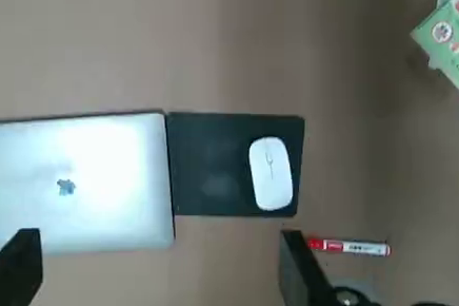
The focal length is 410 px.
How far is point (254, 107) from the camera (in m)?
0.612
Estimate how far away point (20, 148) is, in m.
0.606
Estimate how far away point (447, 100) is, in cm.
61.7
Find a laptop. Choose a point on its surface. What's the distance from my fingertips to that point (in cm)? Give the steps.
Where the fingertips would meet: at (163, 235), depth ≈ 15.6 cm
Laptop: at (83, 178), depth ≈ 61.6 cm
Forward = object depth − fingertip depth = 61.6 − 15.6 = 46.0 cm
Right of the fingertips ≈ -14.4 cm
Down from the fingertips ≈ 6.4 cm
Straight-line distance = √(forward² + right² + down²) = √(46.0² + (-14.4)² + 6.4²) = 48.6 cm
